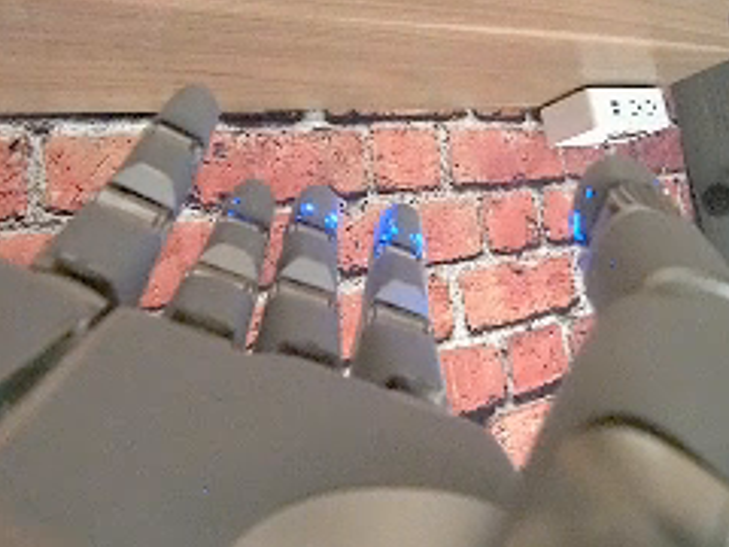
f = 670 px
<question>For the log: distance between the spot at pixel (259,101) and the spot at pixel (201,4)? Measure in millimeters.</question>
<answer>181</answer>
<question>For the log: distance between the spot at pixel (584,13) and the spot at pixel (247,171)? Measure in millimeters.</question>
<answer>294</answer>
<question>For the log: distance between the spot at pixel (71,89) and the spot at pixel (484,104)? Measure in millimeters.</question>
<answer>421</answer>
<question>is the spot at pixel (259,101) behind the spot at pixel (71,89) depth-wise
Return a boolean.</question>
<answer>true</answer>
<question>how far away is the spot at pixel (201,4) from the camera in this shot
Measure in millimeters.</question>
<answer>364</answer>
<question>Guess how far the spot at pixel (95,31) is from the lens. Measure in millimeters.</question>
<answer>371</answer>
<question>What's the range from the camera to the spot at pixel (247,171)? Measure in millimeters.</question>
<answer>561</answer>
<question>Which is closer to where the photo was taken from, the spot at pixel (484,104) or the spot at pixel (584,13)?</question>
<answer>spot at pixel (584,13)</answer>
